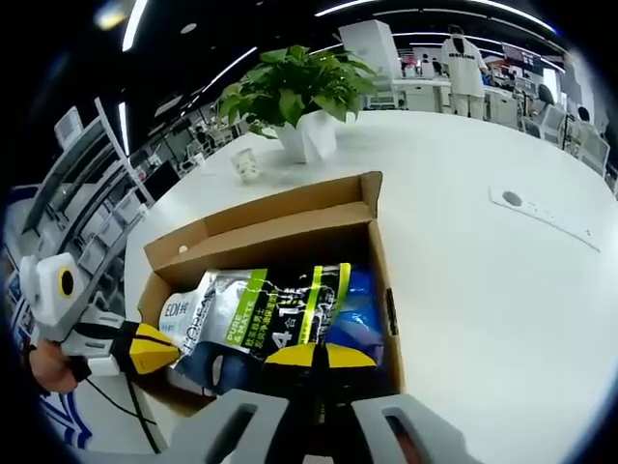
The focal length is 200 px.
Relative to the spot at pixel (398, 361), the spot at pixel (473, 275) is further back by 9.8 cm.
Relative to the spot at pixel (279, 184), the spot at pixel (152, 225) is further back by 22.1 cm.
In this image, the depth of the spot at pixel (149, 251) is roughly 21.6 cm.
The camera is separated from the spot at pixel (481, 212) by 22.9 cm.
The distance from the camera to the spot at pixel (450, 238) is 22.0 cm.
